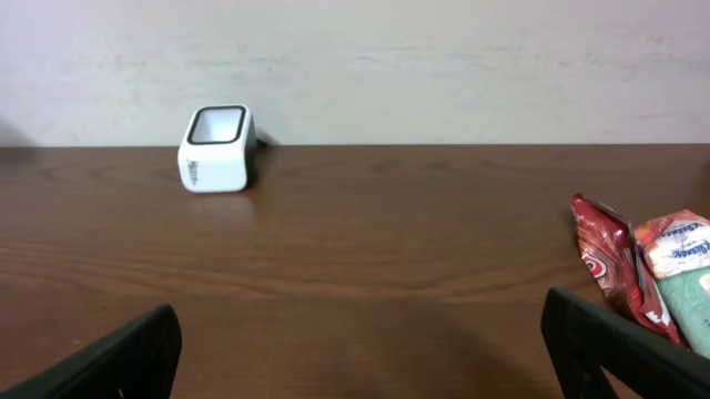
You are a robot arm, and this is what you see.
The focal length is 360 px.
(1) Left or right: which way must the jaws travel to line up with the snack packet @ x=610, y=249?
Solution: Right
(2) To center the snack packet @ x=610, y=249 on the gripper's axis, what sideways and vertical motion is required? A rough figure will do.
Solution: Right by 0.24 m; down by 0.11 m
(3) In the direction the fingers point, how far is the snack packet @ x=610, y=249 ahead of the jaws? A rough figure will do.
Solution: 0.22 m
